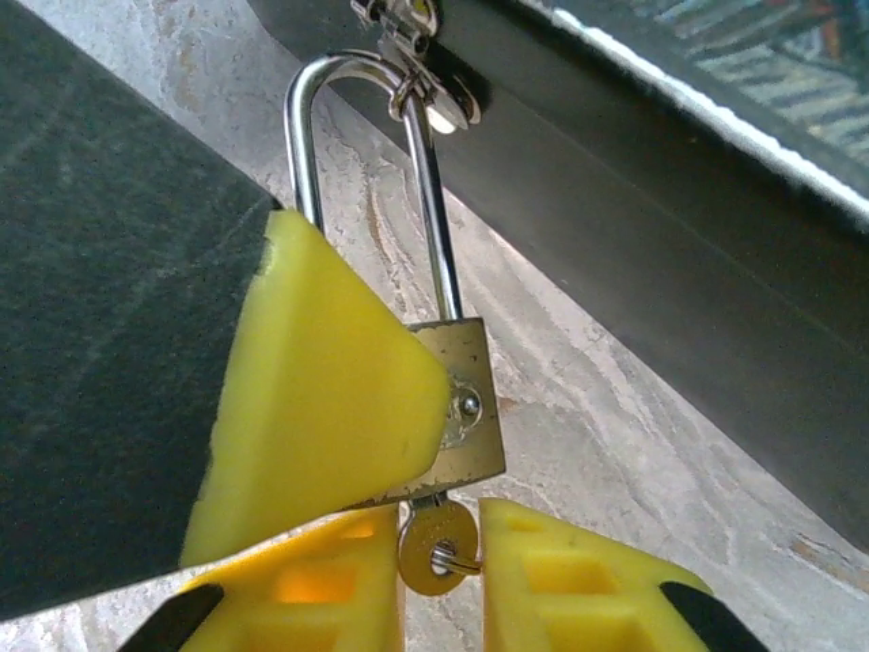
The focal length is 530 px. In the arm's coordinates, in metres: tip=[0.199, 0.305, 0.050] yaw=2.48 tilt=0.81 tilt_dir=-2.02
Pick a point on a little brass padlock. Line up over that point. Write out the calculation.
Little brass padlock: pixel (459, 408)
Where the gripper would land: (442, 527)
Gap right in the image ≈ 0.006 m
Gap up in the image ≈ 0.018 m
Image right, in the arm's axes = (cos(yaw), sin(yaw)) = (cos(2.48), sin(2.48)) = (-0.789, 0.614)
Image up, in the arm's axes = (-sin(yaw), cos(yaw)) = (-0.614, -0.789)
Move = gap right * image right + gap up * image up = 0.006 * (-0.789, 0.614) + 0.018 * (-0.614, -0.789) = (-0.016, -0.011) m
Goal = tip + move = (0.199, 0.305) + (-0.016, -0.011) = (0.183, 0.294) m
Length of the move = sqrt((-0.016)^2 + (-0.011)^2) = 0.019 m
Lined up to begin with (within 0.02 m)? 0.019 < 0.02, so yes
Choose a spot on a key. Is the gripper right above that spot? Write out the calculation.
Key: pixel (435, 554)
Where the gripper would land: (442, 527)
Gap right in the image ≈ 0.002 m
Gap up in the image ≈ -0.004 m
Image right, in the arm's axes = (cos(yaw), sin(yaw)) = (cos(2.48), sin(2.48)) = (-0.789, 0.614)
Image up, in the arm's axes = (-sin(yaw), cos(yaw)) = (-0.614, -0.789)
Move = gap right * image right + gap up * image up = 0.002 * (-0.789, 0.614) + (-0.004) * (-0.614, -0.789) = (0.001, 0.004) m
Goal = tip + move = (0.199, 0.305) + (0.001, 0.004) = (0.200, 0.309) m
Length of the move = sqrt(0.001^2 + 0.004^2) = 0.004 m
Lined up (within 0.02 m)? 0.004 < 0.02, so yes
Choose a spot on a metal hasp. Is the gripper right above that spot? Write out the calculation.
Metal hasp: pixel (414, 61)
Where the gripper would land: (442, 527)
Gap right in the image ≈ 0.002 m
Gap up in the image ≈ 0.077 m
Image right, in the arm's axes = (cos(yaw), sin(yaw)) = (cos(2.48), sin(2.48)) = (-0.789, 0.614)
Image up, in the arm's axes = (-sin(yaw), cos(yaw)) = (-0.614, -0.789)
Move = gap right * image right + gap up * image up = 0.002 * (-0.789, 0.614) + 0.077 * (-0.614, -0.789) = (-0.049, -0.060) m
Goal = tip + move = (0.199, 0.305) + (-0.049, -0.060) = (0.150, 0.245) m
Length of the move = sqrt((-0.049)^2 + (-0.060)^2) = 0.077 m
Lined up (within 0.02 m)? 0.077 >= 0.02, so no
